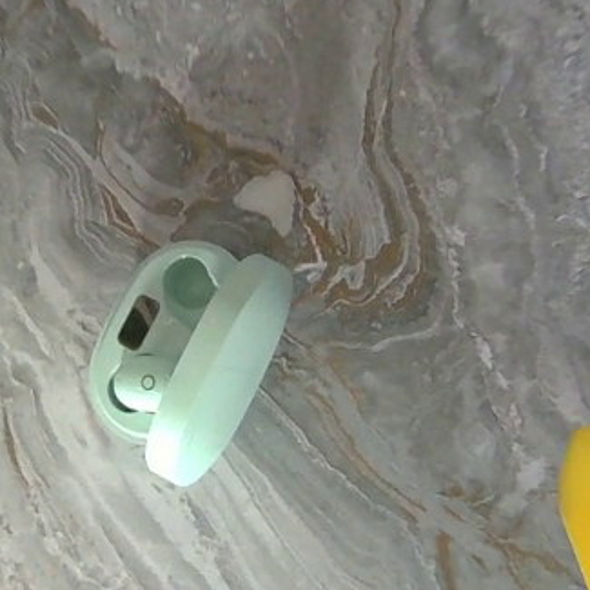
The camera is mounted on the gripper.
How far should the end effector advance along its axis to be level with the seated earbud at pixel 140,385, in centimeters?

About 8.2 cm.

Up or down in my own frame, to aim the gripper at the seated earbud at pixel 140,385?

Down.

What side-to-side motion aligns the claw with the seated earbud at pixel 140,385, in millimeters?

Left by 18 mm.

